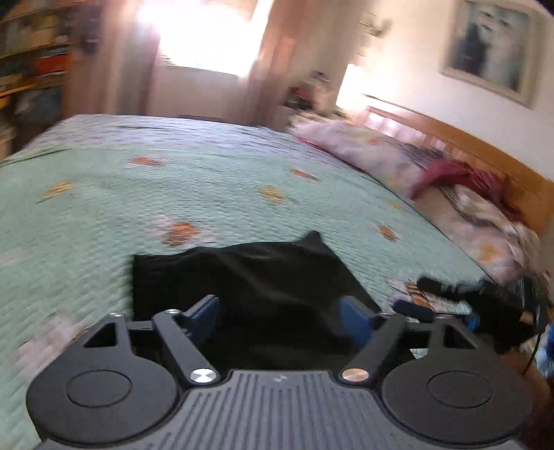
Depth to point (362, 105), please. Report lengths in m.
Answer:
About 2.072 metres
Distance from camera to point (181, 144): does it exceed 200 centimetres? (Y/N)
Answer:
N
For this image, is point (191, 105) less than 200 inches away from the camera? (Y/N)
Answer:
Y
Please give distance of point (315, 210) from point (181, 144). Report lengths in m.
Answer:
About 0.644 metres
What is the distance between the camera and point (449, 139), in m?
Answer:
About 1.379 metres
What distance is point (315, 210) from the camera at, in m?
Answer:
About 0.735 metres
